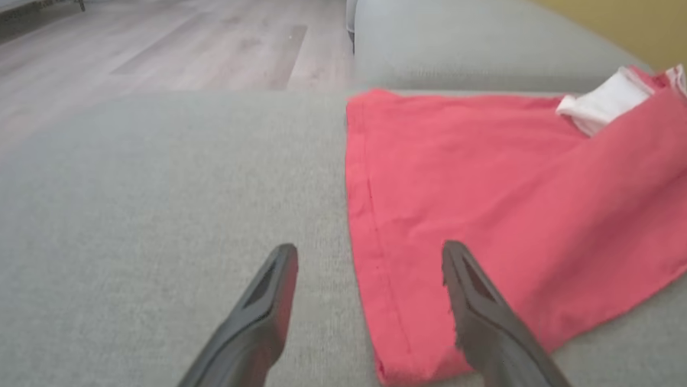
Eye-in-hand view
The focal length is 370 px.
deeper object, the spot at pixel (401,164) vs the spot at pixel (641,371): The spot at pixel (401,164).
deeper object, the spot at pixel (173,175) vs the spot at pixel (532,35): The spot at pixel (532,35).
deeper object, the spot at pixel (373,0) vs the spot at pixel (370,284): The spot at pixel (373,0).
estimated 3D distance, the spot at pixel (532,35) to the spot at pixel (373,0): 22.5 in.
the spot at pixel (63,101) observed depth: 53.7 in.
